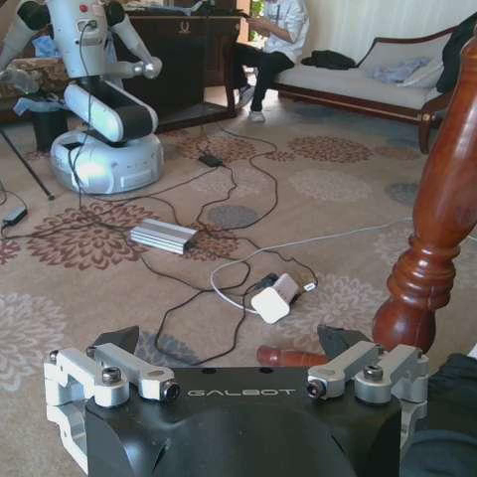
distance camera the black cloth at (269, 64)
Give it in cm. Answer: I'd say 324.7 cm.
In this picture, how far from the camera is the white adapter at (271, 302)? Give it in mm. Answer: 1218 mm from the camera.
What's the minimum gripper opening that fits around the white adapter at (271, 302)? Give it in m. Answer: Just about 0.097 m.
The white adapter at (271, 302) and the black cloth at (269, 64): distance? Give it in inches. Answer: Looks like 104.4 in.
